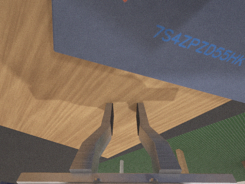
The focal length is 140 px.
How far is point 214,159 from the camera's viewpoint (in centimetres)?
227.6

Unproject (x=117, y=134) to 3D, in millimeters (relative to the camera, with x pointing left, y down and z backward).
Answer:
(7, 59, -195)

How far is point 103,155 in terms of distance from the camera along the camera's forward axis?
0.251 meters

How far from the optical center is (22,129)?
19.1 cm

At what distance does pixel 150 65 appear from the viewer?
0.097 m

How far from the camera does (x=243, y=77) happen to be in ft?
0.335

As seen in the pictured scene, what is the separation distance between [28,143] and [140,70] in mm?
229

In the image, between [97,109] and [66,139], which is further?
[66,139]

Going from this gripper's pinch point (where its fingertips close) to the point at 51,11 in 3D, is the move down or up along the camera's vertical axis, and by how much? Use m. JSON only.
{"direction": "up", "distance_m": 0.068}

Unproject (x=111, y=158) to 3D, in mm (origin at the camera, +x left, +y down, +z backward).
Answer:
(21, 124, -264)

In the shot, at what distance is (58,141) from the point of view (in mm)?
214

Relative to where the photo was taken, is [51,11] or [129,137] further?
[129,137]

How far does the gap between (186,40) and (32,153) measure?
0.303 m

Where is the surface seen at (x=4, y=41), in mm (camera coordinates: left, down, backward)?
(85, -36, -101)

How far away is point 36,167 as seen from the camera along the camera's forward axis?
31.3 cm

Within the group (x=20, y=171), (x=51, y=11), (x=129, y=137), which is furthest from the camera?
(x=20, y=171)

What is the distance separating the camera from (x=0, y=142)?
227 millimetres

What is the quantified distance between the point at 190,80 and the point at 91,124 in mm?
124

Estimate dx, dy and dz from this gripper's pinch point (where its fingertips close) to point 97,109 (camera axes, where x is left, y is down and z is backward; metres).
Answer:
(0.030, 0.001, -0.008)

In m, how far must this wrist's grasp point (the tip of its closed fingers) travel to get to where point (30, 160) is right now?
0.262

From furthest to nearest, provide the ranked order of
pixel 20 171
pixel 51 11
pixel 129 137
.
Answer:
pixel 20 171, pixel 129 137, pixel 51 11

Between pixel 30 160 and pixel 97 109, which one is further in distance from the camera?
pixel 30 160

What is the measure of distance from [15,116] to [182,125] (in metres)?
0.203

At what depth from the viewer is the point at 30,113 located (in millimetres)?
163

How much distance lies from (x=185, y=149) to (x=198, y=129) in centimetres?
55.1

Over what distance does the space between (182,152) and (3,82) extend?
232.6 cm
